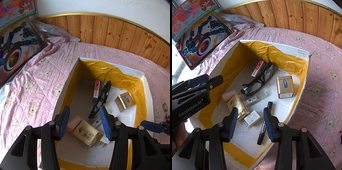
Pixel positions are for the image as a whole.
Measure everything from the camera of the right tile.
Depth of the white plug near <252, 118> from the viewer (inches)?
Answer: 8.5
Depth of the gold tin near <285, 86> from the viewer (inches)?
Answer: 8.1
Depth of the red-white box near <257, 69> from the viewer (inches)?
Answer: 10.4
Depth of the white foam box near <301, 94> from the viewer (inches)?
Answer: 4.5
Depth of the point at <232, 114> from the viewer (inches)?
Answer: 3.7
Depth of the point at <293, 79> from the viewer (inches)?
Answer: 10.0
